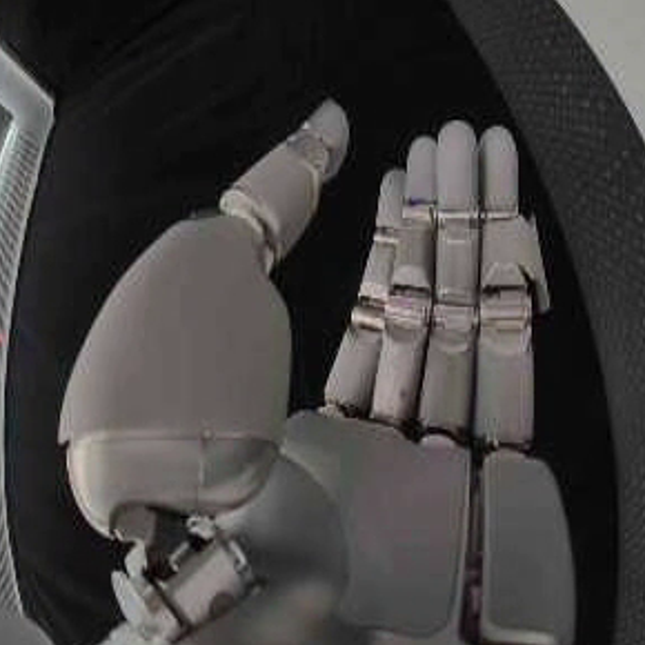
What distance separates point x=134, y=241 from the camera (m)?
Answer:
Around 0.806 m
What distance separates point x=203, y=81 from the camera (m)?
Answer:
Around 0.813 m
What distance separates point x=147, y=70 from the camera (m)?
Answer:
Around 0.926 m
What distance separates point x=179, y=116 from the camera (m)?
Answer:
Around 0.822 m
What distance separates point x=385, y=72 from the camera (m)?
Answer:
Around 0.603 m
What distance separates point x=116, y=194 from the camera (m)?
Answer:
Around 0.873 m
